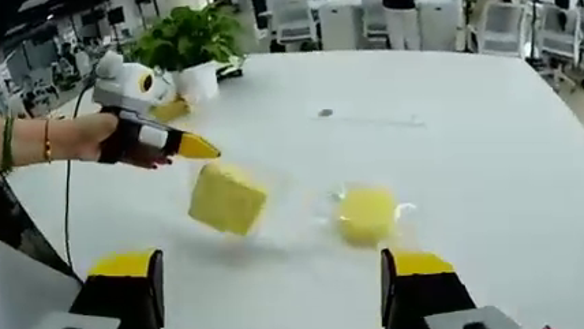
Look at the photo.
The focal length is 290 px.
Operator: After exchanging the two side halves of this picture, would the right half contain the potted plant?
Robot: Yes.
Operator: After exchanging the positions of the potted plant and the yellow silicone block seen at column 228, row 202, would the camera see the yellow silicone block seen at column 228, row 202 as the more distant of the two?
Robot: Yes.
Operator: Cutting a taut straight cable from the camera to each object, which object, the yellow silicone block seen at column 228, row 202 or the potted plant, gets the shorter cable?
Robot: The yellow silicone block.
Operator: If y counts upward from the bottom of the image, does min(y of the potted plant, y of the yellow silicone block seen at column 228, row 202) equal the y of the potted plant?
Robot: No.
